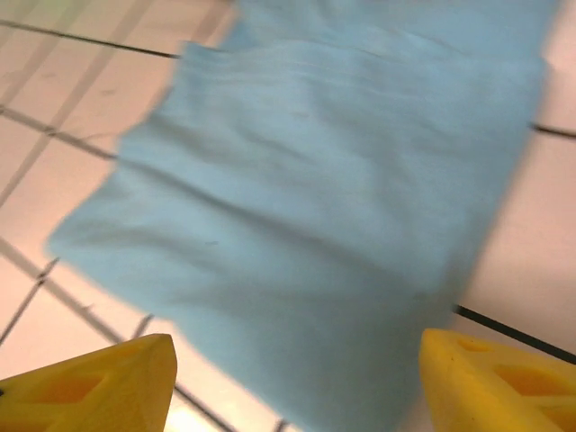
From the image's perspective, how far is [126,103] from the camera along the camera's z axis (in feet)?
0.97

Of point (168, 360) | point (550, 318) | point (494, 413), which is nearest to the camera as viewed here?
point (494, 413)

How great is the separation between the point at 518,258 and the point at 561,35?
12.9cm

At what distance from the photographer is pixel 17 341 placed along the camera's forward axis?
0.24 metres

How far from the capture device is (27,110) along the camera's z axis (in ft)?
1.13

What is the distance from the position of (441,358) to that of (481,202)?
11.4cm

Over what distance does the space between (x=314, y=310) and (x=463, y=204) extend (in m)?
0.09

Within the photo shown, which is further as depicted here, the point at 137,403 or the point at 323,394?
the point at 323,394

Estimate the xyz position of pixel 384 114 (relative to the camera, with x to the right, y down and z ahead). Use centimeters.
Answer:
(5.7, -6.1, 20.6)

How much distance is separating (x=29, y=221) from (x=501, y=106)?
1.107 feet

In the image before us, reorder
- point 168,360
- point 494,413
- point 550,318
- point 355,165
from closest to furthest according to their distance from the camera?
point 494,413 → point 168,360 → point 550,318 → point 355,165

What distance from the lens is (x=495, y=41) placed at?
201 millimetres

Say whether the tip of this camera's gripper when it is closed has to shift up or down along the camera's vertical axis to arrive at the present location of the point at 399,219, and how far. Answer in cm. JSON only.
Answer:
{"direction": "up", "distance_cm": 3.5}

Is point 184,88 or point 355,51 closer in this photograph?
point 355,51

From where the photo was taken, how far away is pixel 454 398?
0.07 metres

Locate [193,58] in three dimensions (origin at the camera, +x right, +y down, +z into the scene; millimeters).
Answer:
(-75, -129, 283)

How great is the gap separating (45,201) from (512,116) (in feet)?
1.08

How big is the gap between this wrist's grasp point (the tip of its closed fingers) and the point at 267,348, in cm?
9.1

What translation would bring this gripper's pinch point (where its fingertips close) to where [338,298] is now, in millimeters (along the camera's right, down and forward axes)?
(23, 4, 82)

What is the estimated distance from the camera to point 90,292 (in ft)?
0.76

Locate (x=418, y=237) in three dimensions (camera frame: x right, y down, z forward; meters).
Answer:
(0.064, 0.008, 0.173)

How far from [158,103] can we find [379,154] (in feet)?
0.59

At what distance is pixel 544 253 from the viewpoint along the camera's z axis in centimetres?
15.4

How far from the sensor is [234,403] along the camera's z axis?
17.5cm

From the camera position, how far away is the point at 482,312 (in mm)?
154

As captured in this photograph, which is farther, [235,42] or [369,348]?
[235,42]

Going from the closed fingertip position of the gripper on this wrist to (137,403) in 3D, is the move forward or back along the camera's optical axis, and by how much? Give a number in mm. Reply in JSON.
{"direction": "back", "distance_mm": 20}
